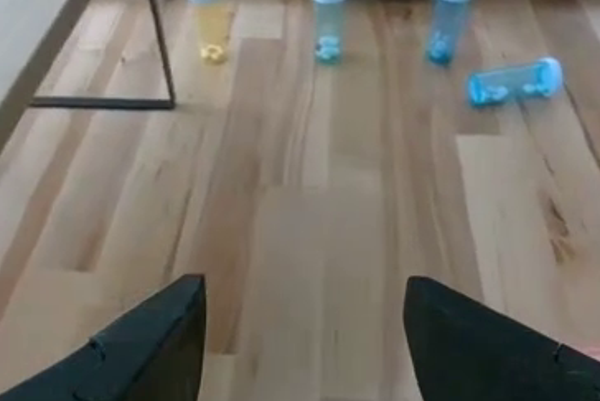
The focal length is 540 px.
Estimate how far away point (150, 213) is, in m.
0.34
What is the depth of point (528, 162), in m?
0.35
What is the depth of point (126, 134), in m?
0.39
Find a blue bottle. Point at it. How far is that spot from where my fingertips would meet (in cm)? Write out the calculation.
Where the fingertips would meet: at (317, 302), depth ≈ 11.0 cm
Blue bottle: at (529, 81), depth ≈ 39.1 cm
Forward = object depth − fingertip depth = 39.1 − 11.0 = 28.1 cm
Right of the fingertips ≈ 18.3 cm
Down from the fingertips ≈ -11.3 cm
Distance = √(forward² + right² + down²) = √(28.1² + 18.3² + (-11.3)²) = 35.4 cm
